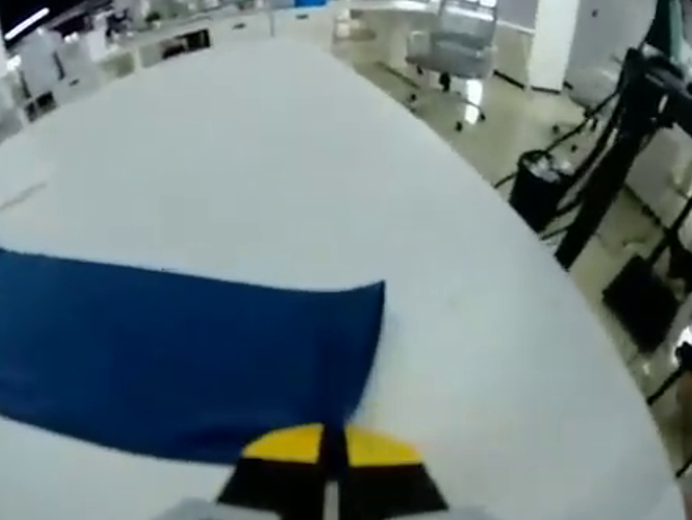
Operator: Quick one: depth of the office chair at (463, 51)? Measure in cm.
Robot: About 191.3 centimeters from the camera.
Operator: Is the blue sleeve at (171, 347) nearer to the point the photo was taken from than point (250, 238)? Answer yes or no.
Robot: yes
Operator: What distance separates the blue sleeve at (171, 347) from the office chair at (463, 51)? Measure in cm.
Robot: roughly 252.7 centimeters
Operator: What's the difference between how far point (430, 102) is and how far point (228, 277) is from the camera? Measure in cm.
Robot: By about 215.0 centimeters.
Operator: Do you think point (560, 126) or point (72, 286) is closer to the camera?
Robot: It's point (72, 286).
Operator: In three-dimensional space, how far apart are point (513, 407) and point (560, 126)? Measure in cm.
Robot: About 307.7 centimeters.
